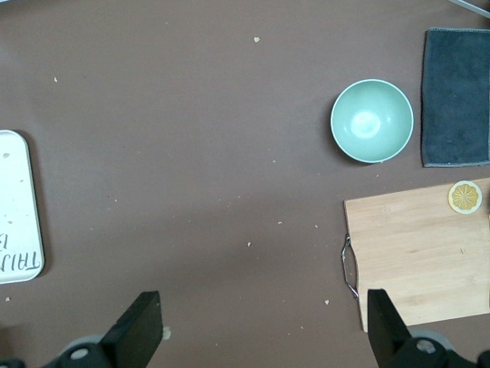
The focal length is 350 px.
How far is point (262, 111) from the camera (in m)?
0.607
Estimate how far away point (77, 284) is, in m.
0.619
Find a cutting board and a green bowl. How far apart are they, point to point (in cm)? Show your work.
Cutting board: pixel (419, 250), depth ~ 60.6 cm
Green bowl: pixel (371, 117), depth ~ 59.8 cm
Gap in the image plane ~ 24.5 cm
Depth gap = 60.6 - 59.8 = 0.8 cm
Total distance = sqrt(gap in the image plane**2 + depth gap**2) = sqrt(24.5**2 + 0.8**2) = 24.5 cm
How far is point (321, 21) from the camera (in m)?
0.602
